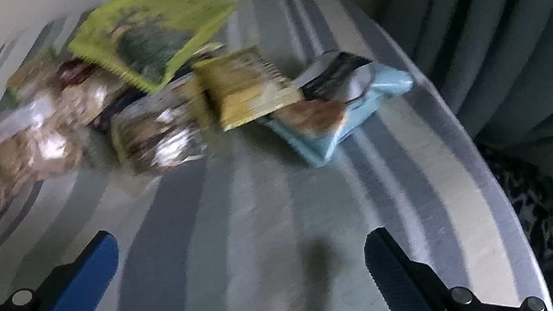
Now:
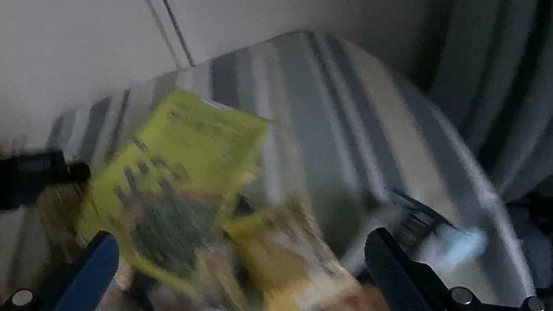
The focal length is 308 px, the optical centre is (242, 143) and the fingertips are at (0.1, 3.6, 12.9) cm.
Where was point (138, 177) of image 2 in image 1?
[128, 14]
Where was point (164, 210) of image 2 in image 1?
[146, 34]
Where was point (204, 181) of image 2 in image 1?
[180, 23]
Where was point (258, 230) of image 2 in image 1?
[221, 61]
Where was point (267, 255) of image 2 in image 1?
[227, 73]
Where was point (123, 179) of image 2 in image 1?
[116, 13]
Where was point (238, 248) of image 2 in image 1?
[202, 75]
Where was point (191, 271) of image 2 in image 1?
[160, 79]
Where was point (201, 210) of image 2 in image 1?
[176, 37]
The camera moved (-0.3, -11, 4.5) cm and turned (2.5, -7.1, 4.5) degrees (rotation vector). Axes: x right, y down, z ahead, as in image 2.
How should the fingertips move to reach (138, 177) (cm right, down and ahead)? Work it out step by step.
In image 1: (128, 14)
Lens distortion: too large to triangulate
Estimated depth ~ 19.0 cm
Right of the camera ~ -6.7 cm
Down from the camera ~ 2.2 cm
From the fingertips = (right, down, depth) - fingertips = (-6.7, 2.2, 19.0) - (0.1, 3.6, 12.9) = (-6.8, -1.4, 6.1) cm
Between the fingers? no
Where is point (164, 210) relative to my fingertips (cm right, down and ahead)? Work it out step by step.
In image 1: (146, 34)
Lens distortion: too large to triangulate
Estimated depth ~ 18.0 cm
Right of the camera ~ -4.7 cm
Down from the camera ~ 4.1 cm
From the fingertips = (right, down, depth) - fingertips = (-4.7, 4.1, 18.0) - (0.1, 3.6, 12.9) = (-4.8, 0.5, 5.1) cm
Between the fingers? no
